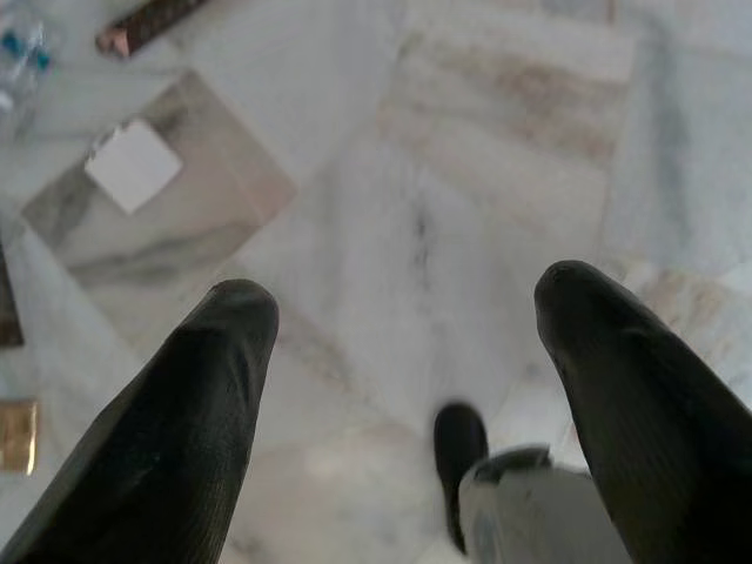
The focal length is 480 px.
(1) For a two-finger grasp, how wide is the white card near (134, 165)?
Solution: about 4.2 inches
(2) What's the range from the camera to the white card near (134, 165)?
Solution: about 26.2 inches
